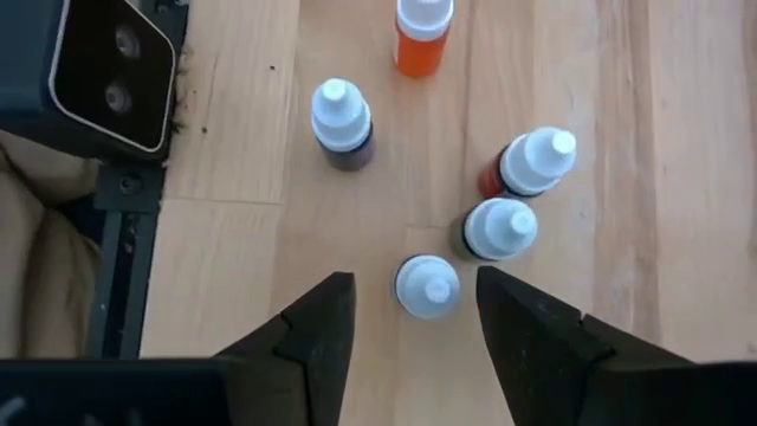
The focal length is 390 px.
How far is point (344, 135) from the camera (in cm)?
11.0
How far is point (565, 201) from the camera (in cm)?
14.2
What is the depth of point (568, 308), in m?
0.07
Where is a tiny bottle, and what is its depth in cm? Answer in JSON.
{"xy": [492, 232], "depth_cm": 10.3}
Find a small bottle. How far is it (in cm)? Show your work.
Pixel: (340, 114)
Endpoints: (312, 126), (372, 123)
Size in the image = sqrt((372 - 312)**2 + (126 - 123)**2) = 60 px
Real size ~ 1.7 cm
Depth = focal length * real size / size in the image = 390 * 1.7 / 60 = 11.1 cm
